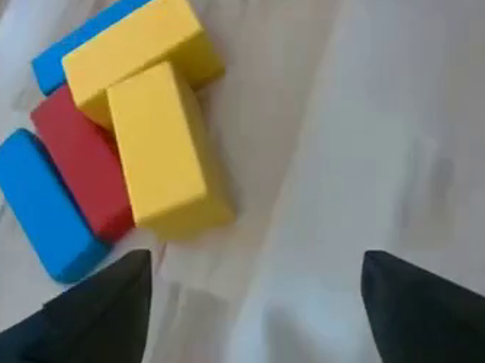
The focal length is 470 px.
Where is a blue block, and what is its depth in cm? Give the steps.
Pixel: (70, 250)
Edges: (20, 222), (68, 192)
Span in pixels = sqrt((68 - 20)**2 + (222 - 192)**2) = 57 px
Actual span ~ 2.5 cm
Depth = focal length * actual span / span in pixels = 470 * 2.5 / 57 = 20.6 cm
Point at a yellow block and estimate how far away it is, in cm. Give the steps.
Pixel: (160, 34)
Edges: (74, 97), (201, 28)
Span in pixels = sqrt((201 - 74)**2 + (97 - 28)**2) = 145 px
Actual span ~ 6.1 cm
Depth = focal length * actual span / span in pixels = 470 * 6.1 / 145 = 19.8 cm
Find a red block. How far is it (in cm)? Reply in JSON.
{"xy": [76, 138], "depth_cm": 20.9}
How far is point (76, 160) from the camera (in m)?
0.205
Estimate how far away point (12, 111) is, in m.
0.249
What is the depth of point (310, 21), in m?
0.205
